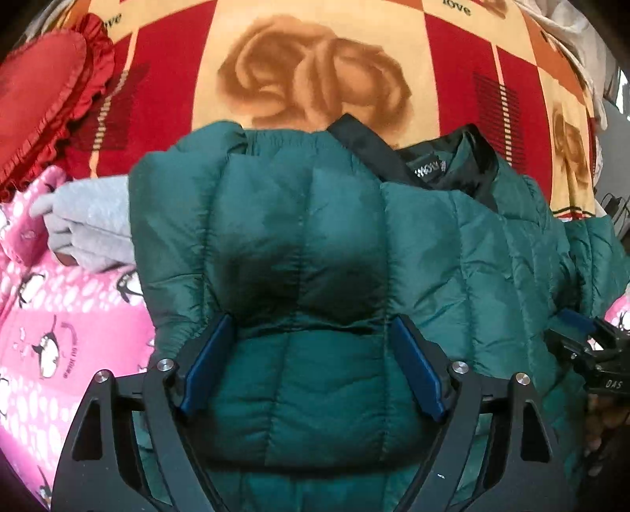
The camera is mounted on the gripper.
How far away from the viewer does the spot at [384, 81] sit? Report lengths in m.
~0.202 metres

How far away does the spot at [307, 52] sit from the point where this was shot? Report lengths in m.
~0.185 metres

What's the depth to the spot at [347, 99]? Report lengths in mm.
~207 millimetres

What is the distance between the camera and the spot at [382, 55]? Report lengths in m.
~0.190 metres

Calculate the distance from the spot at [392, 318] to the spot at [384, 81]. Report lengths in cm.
~24.0 centimetres

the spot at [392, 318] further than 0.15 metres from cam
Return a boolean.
false

